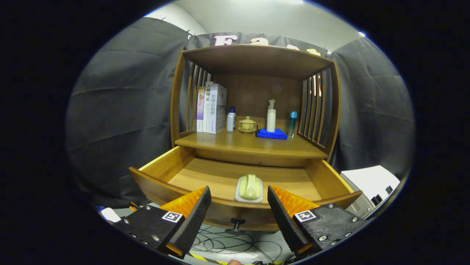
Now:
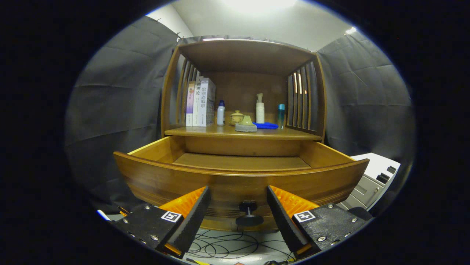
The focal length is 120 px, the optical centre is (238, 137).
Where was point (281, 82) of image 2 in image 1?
[296, 86]
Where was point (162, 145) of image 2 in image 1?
[172, 155]
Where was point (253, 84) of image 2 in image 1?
[266, 87]
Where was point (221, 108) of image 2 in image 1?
[232, 114]
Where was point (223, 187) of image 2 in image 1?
[215, 210]
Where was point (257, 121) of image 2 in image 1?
[268, 129]
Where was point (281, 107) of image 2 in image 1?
[293, 115]
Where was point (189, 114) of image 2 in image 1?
[199, 120]
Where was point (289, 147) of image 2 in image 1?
[296, 159]
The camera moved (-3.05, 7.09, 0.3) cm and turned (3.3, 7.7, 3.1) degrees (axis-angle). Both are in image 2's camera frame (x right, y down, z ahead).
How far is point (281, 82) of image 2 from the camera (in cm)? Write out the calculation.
Same point in image 1: (296, 86)
Lens distortion: too large to triangulate
Depth by eye ≈ 63.6 cm
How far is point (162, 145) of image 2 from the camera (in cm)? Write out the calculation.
Same point in image 1: (172, 155)
Lens distortion: too large to triangulate
Depth by eye ≈ 30.1 cm
